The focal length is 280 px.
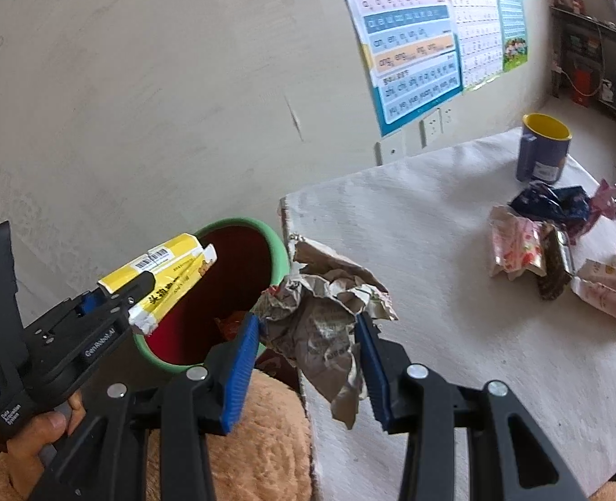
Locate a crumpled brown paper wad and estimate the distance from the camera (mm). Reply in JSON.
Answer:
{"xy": [323, 314], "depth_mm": 114}

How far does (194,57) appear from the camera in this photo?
12.21 inches

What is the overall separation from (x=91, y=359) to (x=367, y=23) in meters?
0.636

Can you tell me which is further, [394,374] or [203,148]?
[203,148]

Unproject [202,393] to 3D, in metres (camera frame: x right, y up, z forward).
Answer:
(-0.031, -0.042, 0.070)

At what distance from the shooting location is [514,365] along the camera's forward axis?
0.630 feet

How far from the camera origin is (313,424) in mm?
221

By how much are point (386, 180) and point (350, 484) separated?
39.3cm

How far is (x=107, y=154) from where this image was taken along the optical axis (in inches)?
12.39

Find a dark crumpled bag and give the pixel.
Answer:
[549,201]

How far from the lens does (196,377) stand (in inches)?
2.89

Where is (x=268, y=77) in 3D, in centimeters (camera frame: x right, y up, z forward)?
(-6.5, 28.3, 38.9)

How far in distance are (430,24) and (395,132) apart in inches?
12.69

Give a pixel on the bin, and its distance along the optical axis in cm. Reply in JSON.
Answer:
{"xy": [230, 325], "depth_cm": 49.2}

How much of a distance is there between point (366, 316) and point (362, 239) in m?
0.246

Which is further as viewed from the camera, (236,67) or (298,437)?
(236,67)

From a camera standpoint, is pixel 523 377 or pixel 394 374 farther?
pixel 523 377

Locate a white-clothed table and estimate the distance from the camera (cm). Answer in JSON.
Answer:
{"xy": [445, 255], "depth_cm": 29.4}

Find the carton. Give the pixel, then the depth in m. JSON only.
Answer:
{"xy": [160, 264], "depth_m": 0.225}

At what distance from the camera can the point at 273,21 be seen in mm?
332

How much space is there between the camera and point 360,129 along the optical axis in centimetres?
54.8

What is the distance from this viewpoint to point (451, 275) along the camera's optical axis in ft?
0.905
